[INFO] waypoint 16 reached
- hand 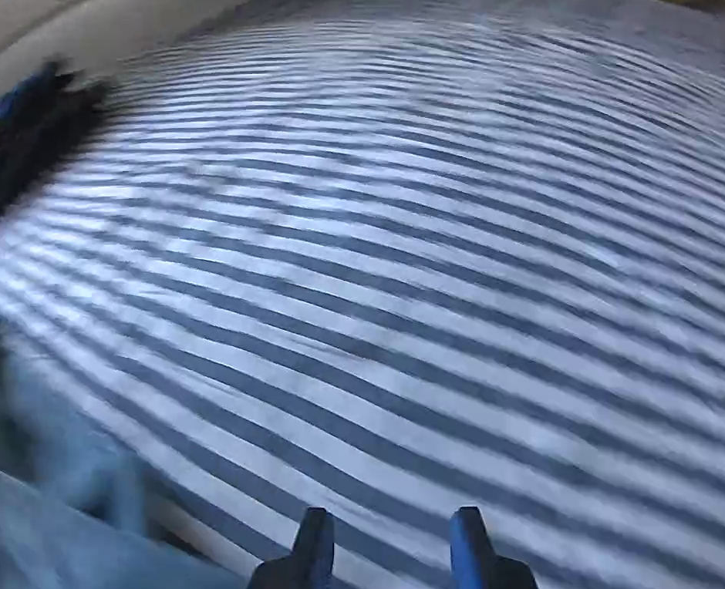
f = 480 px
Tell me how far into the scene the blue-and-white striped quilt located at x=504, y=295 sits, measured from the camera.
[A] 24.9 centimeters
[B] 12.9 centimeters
A
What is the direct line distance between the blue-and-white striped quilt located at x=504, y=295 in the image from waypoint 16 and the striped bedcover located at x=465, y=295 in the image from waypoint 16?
2.1 centimeters.
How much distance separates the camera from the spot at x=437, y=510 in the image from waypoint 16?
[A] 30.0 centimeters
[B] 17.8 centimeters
B
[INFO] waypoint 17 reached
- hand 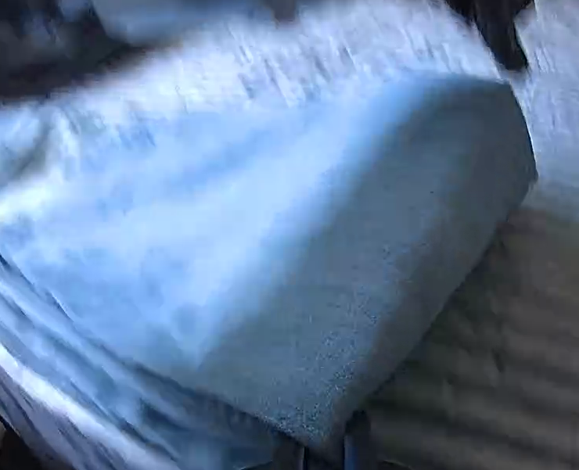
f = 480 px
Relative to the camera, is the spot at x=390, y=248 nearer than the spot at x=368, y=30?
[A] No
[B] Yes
B
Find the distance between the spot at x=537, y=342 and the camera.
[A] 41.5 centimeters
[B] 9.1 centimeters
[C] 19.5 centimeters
C
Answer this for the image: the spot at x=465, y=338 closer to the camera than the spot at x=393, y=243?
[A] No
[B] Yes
A
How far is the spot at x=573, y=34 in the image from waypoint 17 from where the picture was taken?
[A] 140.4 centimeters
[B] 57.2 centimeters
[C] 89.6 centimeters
B
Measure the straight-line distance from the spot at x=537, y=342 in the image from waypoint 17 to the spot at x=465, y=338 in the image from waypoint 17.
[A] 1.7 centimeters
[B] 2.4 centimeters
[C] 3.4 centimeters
C
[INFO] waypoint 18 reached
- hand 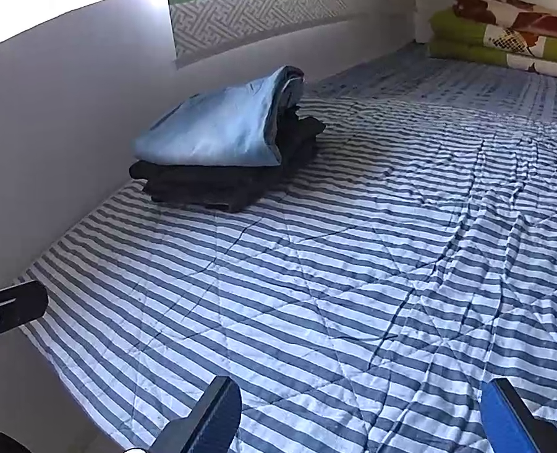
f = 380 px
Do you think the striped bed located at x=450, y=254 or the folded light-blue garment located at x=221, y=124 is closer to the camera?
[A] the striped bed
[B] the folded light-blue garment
A
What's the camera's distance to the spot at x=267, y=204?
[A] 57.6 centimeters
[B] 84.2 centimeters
A
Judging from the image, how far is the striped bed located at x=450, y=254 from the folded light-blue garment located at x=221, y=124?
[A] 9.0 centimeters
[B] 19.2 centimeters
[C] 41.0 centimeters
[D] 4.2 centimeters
C
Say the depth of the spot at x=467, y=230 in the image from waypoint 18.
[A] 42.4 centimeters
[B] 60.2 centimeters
A
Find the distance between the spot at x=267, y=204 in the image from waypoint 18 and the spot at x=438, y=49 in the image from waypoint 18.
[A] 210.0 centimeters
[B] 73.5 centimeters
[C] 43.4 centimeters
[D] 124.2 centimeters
D
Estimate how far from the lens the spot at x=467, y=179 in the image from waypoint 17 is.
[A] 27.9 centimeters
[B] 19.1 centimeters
B
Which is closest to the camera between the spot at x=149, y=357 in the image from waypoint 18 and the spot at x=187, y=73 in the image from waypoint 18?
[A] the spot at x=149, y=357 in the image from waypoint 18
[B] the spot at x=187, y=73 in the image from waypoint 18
A
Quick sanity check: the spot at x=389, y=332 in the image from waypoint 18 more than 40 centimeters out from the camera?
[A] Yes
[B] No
B
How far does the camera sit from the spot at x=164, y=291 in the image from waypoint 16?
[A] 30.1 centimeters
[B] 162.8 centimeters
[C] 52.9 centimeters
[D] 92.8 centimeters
A
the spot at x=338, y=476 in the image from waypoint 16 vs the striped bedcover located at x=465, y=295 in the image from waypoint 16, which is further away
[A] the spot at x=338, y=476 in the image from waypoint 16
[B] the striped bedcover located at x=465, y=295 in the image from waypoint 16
B
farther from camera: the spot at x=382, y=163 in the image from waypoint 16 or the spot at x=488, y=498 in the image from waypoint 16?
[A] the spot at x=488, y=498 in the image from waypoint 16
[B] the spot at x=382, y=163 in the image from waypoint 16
B
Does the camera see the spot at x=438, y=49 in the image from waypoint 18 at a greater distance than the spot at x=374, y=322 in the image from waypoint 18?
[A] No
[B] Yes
B
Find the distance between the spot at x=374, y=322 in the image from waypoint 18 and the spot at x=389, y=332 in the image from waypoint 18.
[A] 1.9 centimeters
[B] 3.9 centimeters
A
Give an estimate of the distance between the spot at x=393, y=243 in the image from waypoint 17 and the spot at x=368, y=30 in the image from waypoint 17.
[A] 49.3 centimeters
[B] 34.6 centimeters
A
